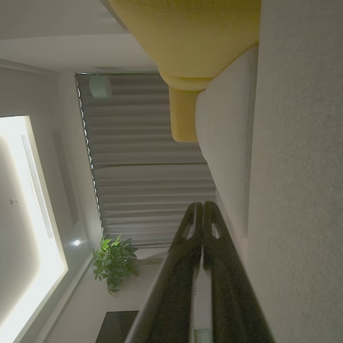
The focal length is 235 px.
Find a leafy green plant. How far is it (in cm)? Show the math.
Pixel: (115, 261)
Endpoints: (113, 239), (117, 291)
Size in pixels = √((117 − 113)² + (291 − 239)²) = 52 px
Actual size ≈ 78.8 cm
Depth = focal length × actual size ÷ size in pixels = 235 × 78.8 ÷ 52 = 356.1 cm
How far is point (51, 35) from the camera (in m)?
1.58
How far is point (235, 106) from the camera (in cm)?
65.1
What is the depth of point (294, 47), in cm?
23.3
